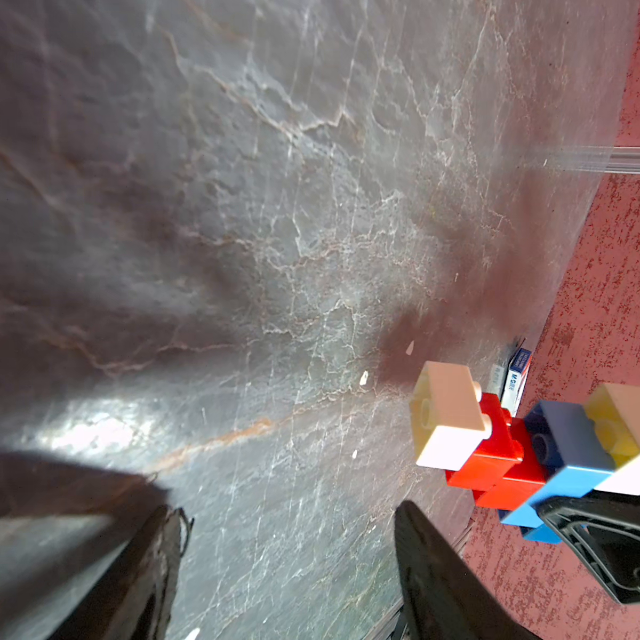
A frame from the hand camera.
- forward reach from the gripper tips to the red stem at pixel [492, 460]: 5 cm
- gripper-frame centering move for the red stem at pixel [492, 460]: right: 9 cm and down: 3 cm
